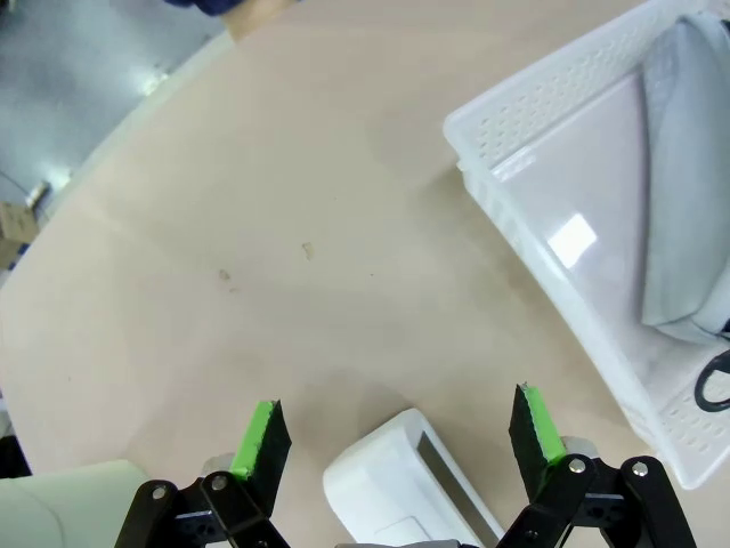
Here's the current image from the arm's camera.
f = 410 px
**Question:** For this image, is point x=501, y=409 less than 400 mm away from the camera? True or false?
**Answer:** true

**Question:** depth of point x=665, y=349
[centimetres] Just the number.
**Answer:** 21.3

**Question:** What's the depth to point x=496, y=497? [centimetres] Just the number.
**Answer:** 22.5

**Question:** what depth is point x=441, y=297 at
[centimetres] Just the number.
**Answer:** 24.2

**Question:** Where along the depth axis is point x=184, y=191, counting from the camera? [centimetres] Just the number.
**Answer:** 28.0

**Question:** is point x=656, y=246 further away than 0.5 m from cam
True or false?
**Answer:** false

